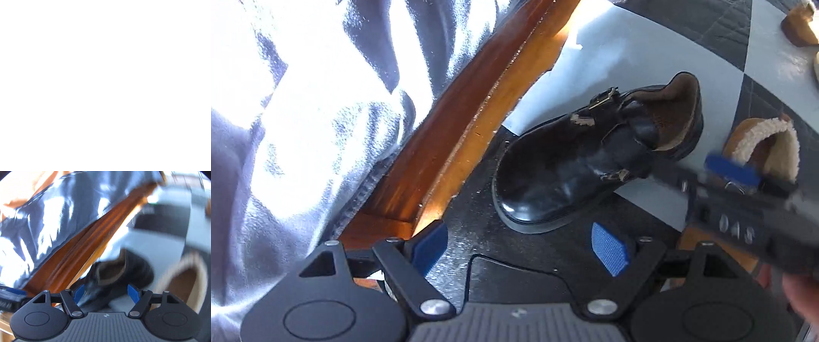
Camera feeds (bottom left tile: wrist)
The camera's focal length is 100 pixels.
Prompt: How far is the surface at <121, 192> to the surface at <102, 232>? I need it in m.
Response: 0.232 meters

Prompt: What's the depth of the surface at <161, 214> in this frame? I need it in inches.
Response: 13.9 inches

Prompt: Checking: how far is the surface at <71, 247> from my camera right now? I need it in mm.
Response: 377 millimeters

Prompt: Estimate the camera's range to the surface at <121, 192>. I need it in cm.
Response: 38.8 centimeters

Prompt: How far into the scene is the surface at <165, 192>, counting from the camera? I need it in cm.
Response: 45.0 centimeters

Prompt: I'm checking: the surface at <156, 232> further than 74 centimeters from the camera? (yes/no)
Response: no

